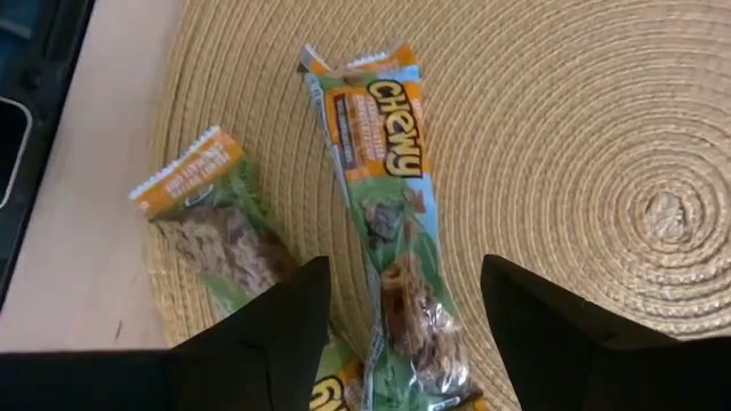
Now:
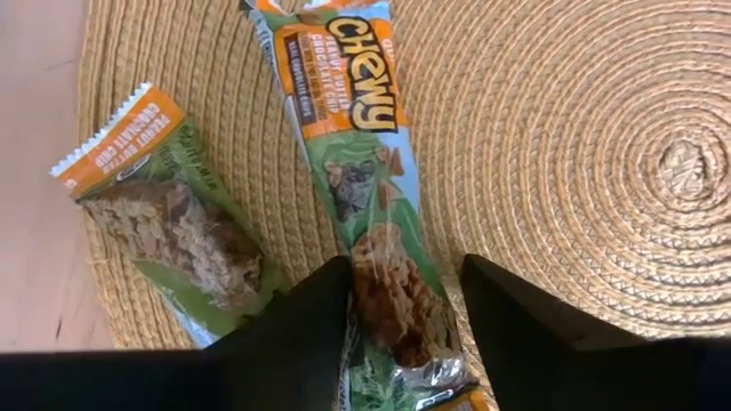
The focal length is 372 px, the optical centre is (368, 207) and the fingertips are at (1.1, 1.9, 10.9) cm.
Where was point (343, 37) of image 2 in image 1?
[380, 97]
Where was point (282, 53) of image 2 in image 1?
[331, 109]
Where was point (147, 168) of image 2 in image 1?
[212, 197]
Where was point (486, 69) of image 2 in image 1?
[498, 123]
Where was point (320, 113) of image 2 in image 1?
[359, 160]
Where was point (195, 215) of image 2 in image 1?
[250, 237]
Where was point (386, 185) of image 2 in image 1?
[411, 221]
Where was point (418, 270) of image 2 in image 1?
[435, 293]
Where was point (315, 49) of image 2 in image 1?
[358, 107]
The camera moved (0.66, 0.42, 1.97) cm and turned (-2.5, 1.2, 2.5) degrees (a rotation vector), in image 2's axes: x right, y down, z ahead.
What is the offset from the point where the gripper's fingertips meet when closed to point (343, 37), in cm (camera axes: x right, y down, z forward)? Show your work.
Same point in image 1: (380, 97)
Lens distortion: small
Without the rotation = (380, 97) rotated by (2.5, -1.2, -2.5) degrees = (367, 79)
Parallax in y = 79 - 37 = 42 px
Pixels from centre = 79 - 207 = -128 px
Depth = (focal length × move down - pixels from centre × move ahead) / parallax = (372 × 0.42 - (-128) × 1.97) / 42 = (156.24 - (-252.16)) / 42 = 408.4 / 42 = 9.7 cm
Right of the camera = (x - centre x) × depth / focal length = (343 - 368) × 9.7 / 372 = -0.7 cm
Down from the camera = (y - centre y) × depth / focal length = (37 - 207) × 9.7 / 372 = -4.4 cm
Offset = (right, down, depth) - fingertips = (-0.7, -4.4, 9.7) - (1.1, 1.9, 10.9) = (-1.8, -6.3, -1.2) cm
Between the fingers? no
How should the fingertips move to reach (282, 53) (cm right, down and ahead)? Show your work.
Same point in image 1: (331, 109)
Lens distortion: small
Without the rotation = (331, 109) rotated by (2.5, -1.2, -2.5) degrees = (318, 93)
Parallax in y = 93 - 53 = 40 px
Pixels from centre = 93 - 207 = -114 px
Depth = (focal length × move down - pixels from centre × move ahead) / parallax = (372 × 0.42 - (-114) × 1.97) / 40 = (156.24 - (-224.58)) / 40 = 380.82 / 40 = 9.5 cm
Right of the camera = (x - centre x) × depth / focal length = (282 - 368) × 9.5 / 372 = -2.2 cm
Down from the camera = (y - centre y) × depth / focal length = (53 - 207) × 9.5 / 372 = -3.9 cm
Offset = (right, down, depth) - fingertips = (-2.2, -3.9, 9.5) - (1.1, 1.9, 10.9) = (-3.3, -5.8, -1.4) cm
Between the fingers? no
